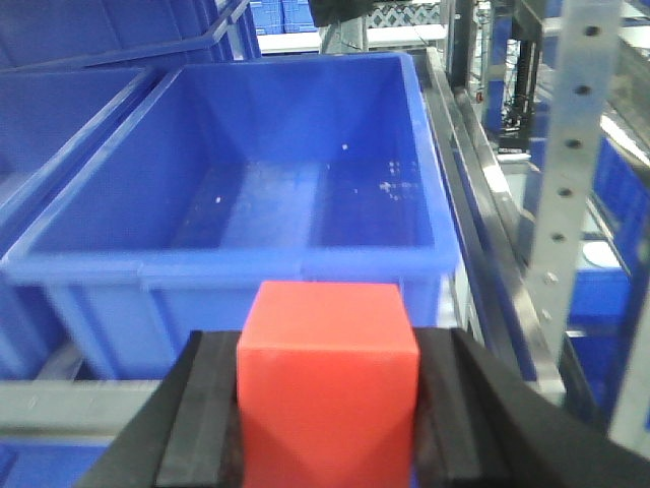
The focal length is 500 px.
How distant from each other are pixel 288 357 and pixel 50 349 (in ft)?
1.664

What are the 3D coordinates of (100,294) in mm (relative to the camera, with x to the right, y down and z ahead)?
(-181, 54, 409)

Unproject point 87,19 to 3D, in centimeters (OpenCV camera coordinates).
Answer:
(-34.2, -30.1, 73.6)

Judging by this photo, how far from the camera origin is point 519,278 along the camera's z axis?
554 millimetres

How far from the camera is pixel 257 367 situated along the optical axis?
0.295 ft

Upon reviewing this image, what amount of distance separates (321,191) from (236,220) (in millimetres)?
133

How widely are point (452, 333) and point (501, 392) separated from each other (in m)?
0.021

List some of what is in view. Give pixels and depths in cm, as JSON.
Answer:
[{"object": "red block", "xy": [327, 382], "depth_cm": 9.1}]

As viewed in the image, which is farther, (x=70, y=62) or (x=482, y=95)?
(x=482, y=95)

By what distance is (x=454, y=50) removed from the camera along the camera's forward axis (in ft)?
3.395

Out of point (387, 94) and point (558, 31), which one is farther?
point (387, 94)

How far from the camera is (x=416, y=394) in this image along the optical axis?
0.095 meters

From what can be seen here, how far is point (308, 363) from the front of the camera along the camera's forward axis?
8.9 cm

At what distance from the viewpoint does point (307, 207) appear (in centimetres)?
71.6

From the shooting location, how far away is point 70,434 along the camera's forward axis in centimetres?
52.4

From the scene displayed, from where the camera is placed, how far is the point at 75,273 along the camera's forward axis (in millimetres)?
385

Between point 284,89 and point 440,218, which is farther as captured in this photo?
point 284,89

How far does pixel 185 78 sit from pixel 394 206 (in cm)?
35.9
